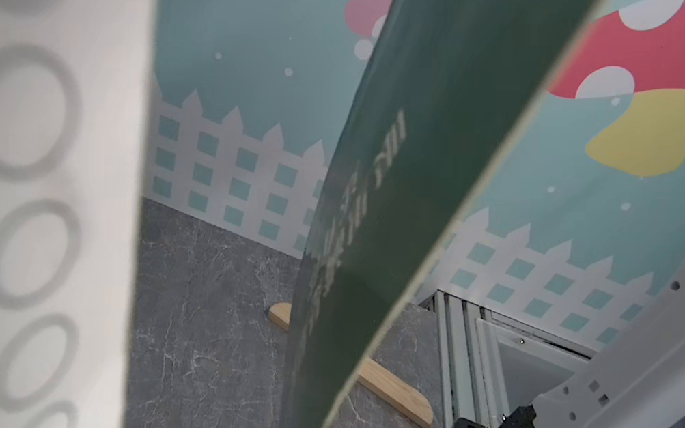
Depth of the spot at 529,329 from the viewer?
741 mm
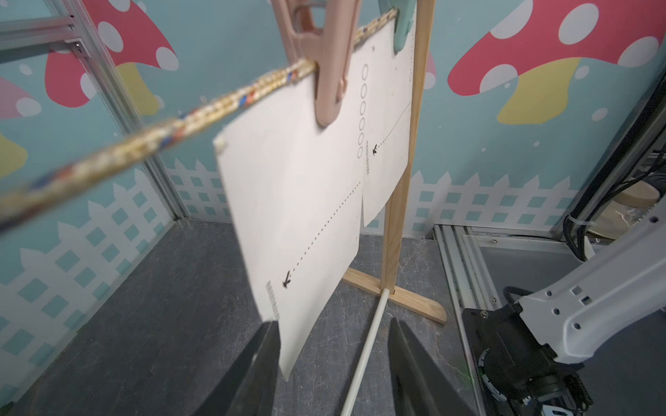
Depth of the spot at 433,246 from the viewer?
576 mm
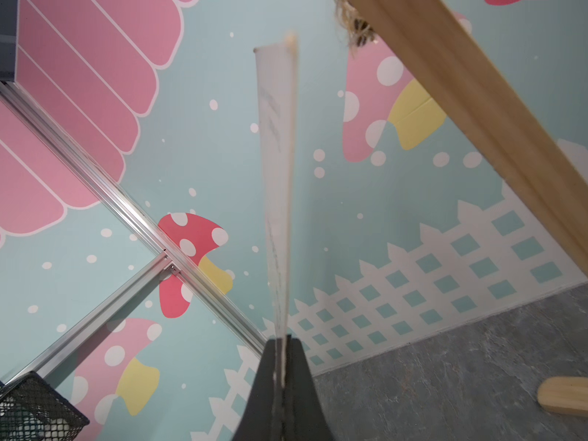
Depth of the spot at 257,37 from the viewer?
351 mm
